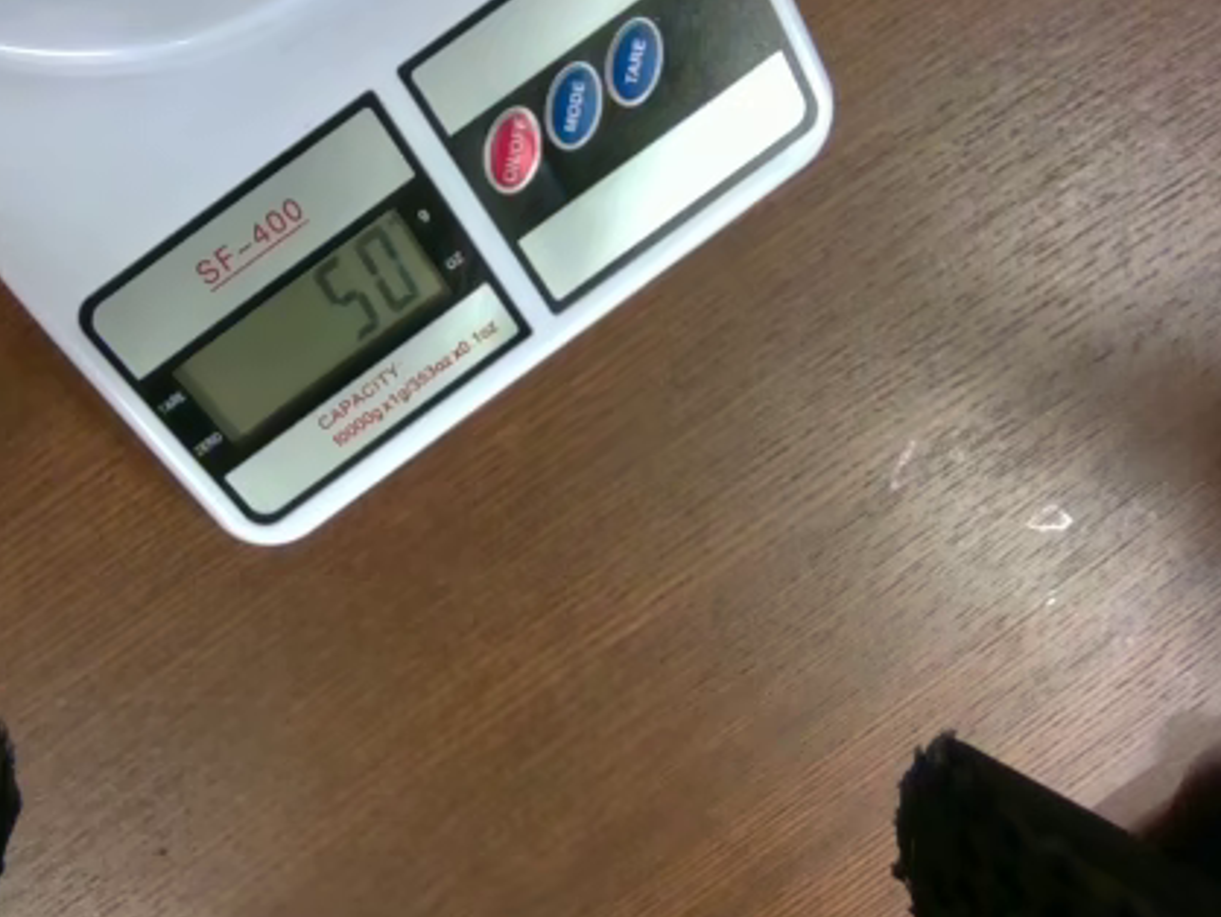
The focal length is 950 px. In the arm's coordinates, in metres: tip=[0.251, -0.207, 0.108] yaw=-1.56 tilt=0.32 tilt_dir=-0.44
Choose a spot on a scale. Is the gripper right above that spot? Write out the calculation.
Scale: at (319, 153)
Going straight down, the gripper lands at: (395, 509)
Error right in the image ≈ -0.015 m
Error up in the image ≈ 0.073 m
Image right, in the arm's axes = (cos(yaw), sin(yaw)) = (cos(-1.56), sin(-1.56)) = (0.011, -1.000)
Image up, in the arm's axes = (-sin(yaw), cos(yaw)) = (1.000, 0.011)
Move = error right × image right + error up × image up = -0.015 × (0.011, -1.000) + 0.073 × (1.000, 0.011) = (0.073, 0.016) m
New position = tip + move = (0.251, -0.207) + (0.073, 0.016) = (0.324, -0.191) m
Distance to move = √(0.073² + 0.016²) = 0.075 m
Lined up (within 0.02 m)? 0.075 ≥ 0.02, so no
